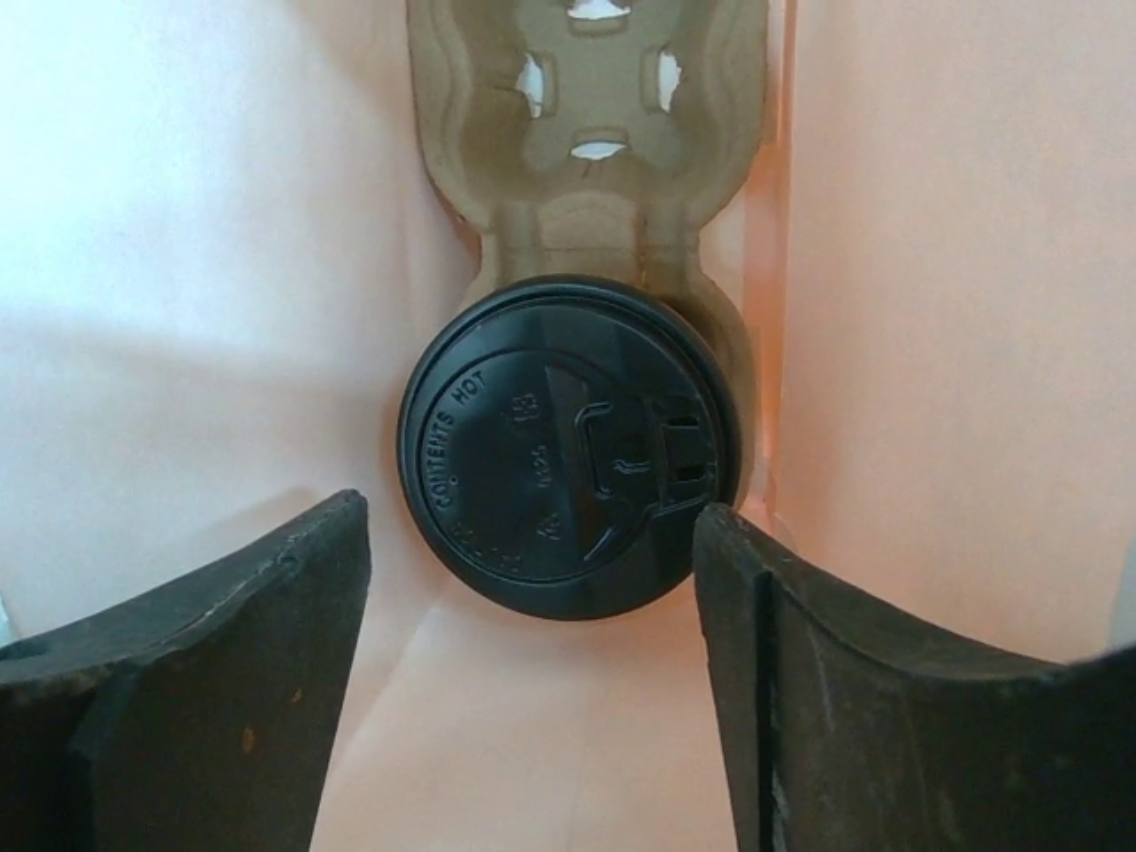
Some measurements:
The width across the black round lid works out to 5cm.
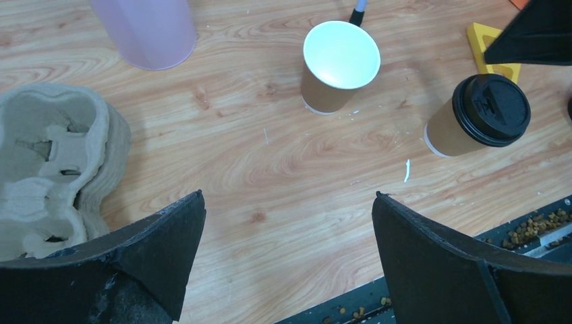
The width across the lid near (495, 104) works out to 8cm.
